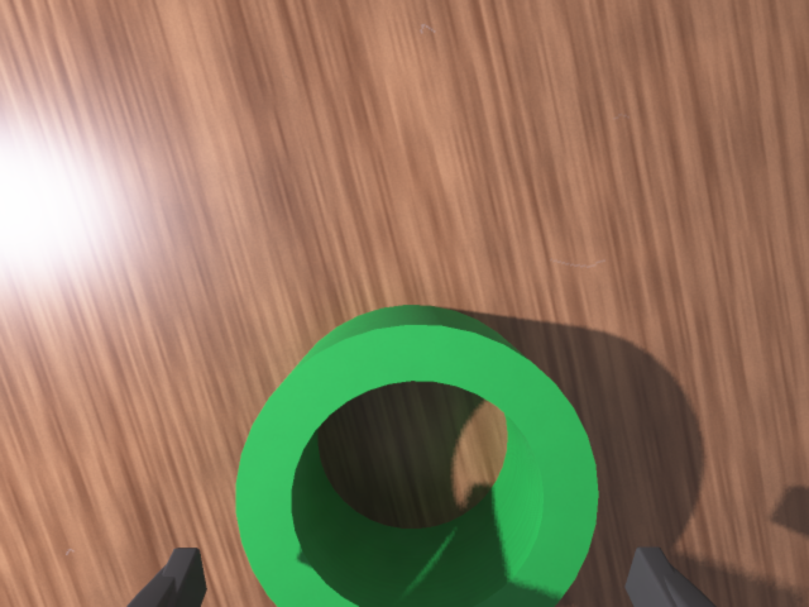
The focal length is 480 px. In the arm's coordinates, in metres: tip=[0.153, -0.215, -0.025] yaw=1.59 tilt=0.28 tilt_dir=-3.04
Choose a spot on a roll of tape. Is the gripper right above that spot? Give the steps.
Roll of tape: pixel (443, 560)
Going straight down, the gripper lands at: (412, 451)
Offset right in the picture ≈ 0.011 m
Offset up in the picture ≈ -0.031 m
Picture right, in the arm's axes = (cos(yaw), sin(yaw)) = (cos(1.59), sin(1.59)) = (-0.019, 1.000)
Picture up, in the arm's axes = (-sin(yaw), cos(yaw)) = (-1.000, -0.019)
Move = offset right · picture right + offset up · picture up = 0.011 · (-0.019, 1.000) + (-0.031) · (-1.000, -0.019) = (0.031, 0.012) m
Goal = tip + move = (0.153, -0.215) + (0.031, 0.012) = (0.184, -0.203) m
Distance to move = √(0.031² + 0.012²) = 0.033 m
Lined up (within 0.02 m)? 0.033 ≥ 0.02, so no
